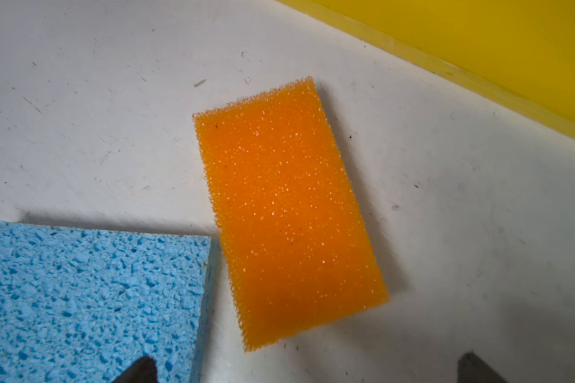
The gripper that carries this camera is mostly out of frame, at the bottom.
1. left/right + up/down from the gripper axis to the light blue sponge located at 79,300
left 109 mm; down 21 mm
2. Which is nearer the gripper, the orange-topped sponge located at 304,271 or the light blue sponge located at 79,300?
orange-topped sponge
